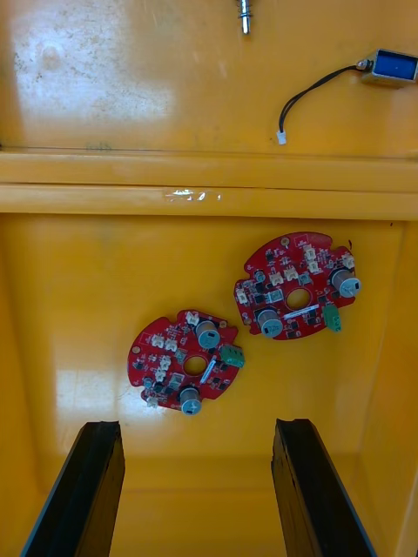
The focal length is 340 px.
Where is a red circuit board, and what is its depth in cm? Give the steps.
Pixel: (292, 262)
Endpoints: (236, 301), (353, 269)
Size in pixels = √((353 − 236)² + (301 − 269)²) = 121 px
Real size ≈ 8.9 cm
Depth = focal length × real size ÷ size in pixels = 340 × 8.9 ÷ 121 = 25.0 cm
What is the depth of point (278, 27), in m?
0.216
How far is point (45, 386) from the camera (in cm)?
29.0
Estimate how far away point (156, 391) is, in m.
0.279
